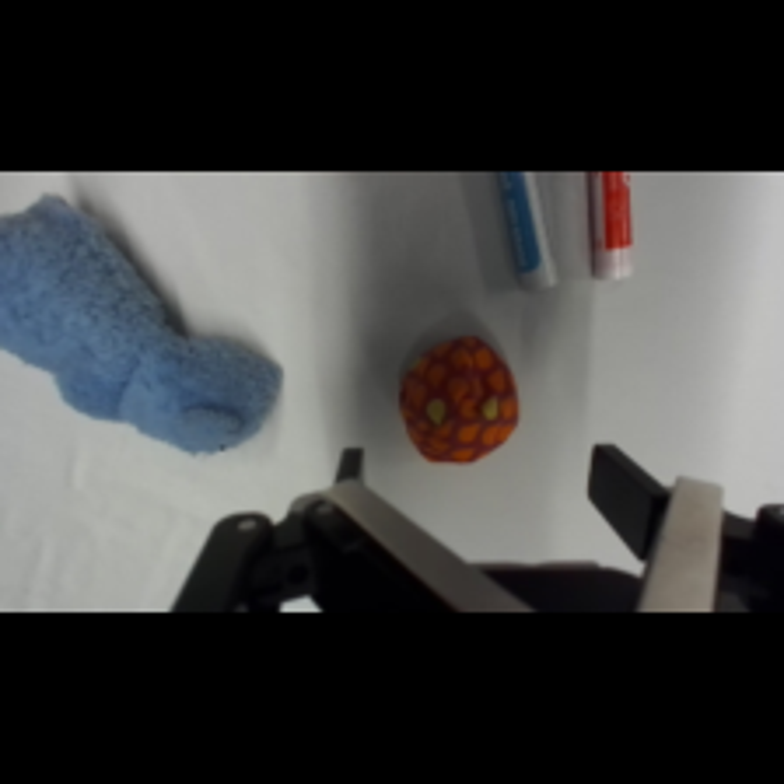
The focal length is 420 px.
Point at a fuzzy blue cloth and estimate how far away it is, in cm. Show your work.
Location: (71, 306)
Endpoints: (67, 401), (152, 294)
Apparent size = √((152 - 67)² + (401 - 294)²) = 137 px
True size ≈ 6.6 cm
Depth = focal length · true size / apparent size = 420 · 6.6 / 137 = 20.2 cm
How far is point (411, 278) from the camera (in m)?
0.239
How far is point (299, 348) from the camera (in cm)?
25.1
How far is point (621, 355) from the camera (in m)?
0.251
